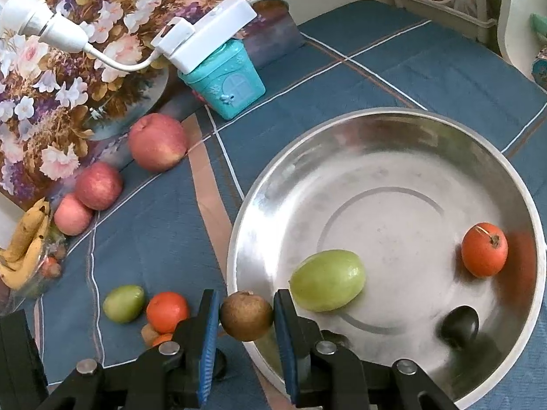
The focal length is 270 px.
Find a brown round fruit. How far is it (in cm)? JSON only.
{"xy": [247, 316], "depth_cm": 11.3}
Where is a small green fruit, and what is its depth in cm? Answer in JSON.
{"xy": [123, 303], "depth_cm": 24.8}
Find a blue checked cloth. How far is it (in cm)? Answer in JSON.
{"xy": [398, 57], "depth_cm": 24.5}
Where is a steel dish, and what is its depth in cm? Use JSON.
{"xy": [384, 132], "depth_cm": 19.7}
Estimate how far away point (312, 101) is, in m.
0.275
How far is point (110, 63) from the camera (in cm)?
22.9
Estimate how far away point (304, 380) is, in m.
0.066
